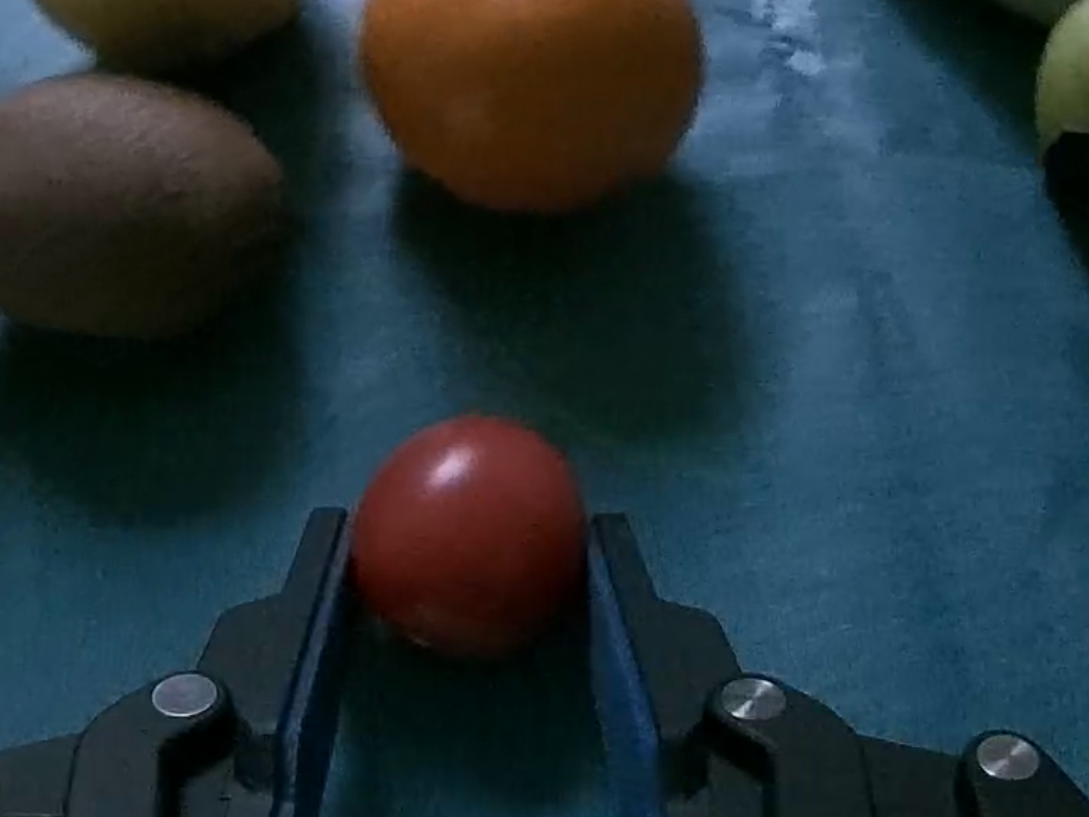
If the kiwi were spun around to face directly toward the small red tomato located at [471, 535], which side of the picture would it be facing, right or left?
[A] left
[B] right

[B]

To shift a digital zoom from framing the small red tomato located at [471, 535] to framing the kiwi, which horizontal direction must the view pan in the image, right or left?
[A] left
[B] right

[A]

